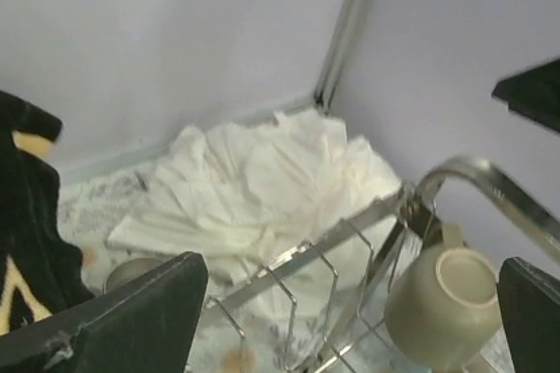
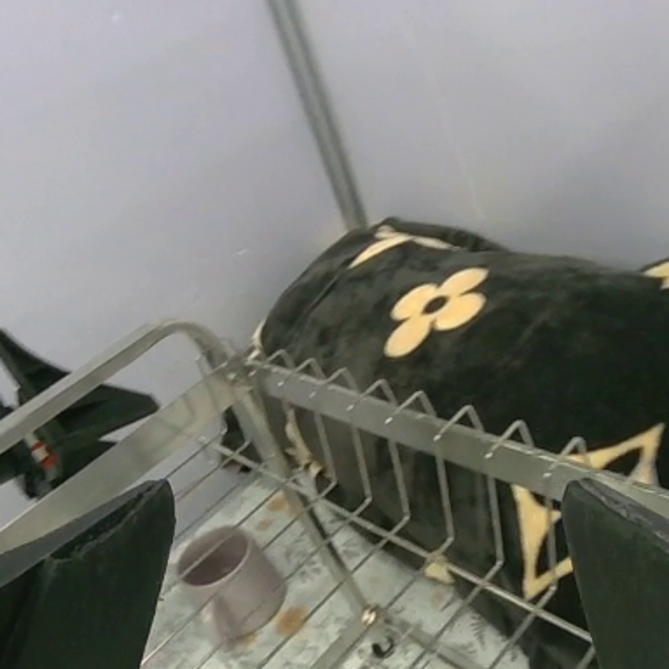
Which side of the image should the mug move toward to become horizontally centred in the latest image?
right
